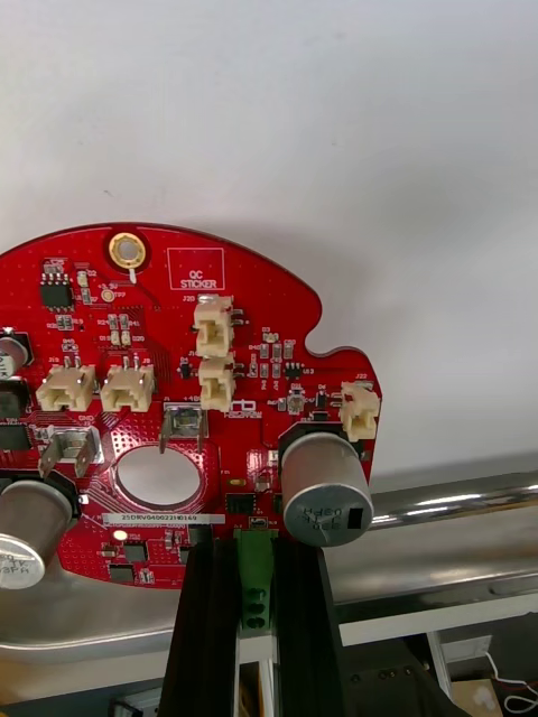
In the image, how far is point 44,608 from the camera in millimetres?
133

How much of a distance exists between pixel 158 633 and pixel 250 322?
4.06 inches

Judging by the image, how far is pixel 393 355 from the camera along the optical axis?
0.129m

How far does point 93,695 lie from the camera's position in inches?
8.20

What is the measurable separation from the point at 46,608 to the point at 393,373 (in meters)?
0.128

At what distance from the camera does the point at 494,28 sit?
9.3 centimetres

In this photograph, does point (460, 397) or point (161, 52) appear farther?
point (460, 397)

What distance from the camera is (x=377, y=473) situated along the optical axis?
152 millimetres

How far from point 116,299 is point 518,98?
3.97 inches

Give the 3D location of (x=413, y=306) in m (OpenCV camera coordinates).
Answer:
(0.043, -0.011, 0.122)

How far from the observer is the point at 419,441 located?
0.484 feet

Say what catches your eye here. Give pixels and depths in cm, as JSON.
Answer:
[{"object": "metal tray", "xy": [337, 136], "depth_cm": 9.9}, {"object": "round red circuit board", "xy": [191, 381], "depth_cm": 9.6}]

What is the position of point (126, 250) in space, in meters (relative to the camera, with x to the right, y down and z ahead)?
(-0.027, -0.020, 0.088)

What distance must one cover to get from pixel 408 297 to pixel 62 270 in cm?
8.7

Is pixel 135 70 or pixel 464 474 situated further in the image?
pixel 464 474

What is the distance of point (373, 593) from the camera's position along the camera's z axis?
0.451 feet

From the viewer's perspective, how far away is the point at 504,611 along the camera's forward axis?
8.24 inches

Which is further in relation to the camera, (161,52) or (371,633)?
(371,633)
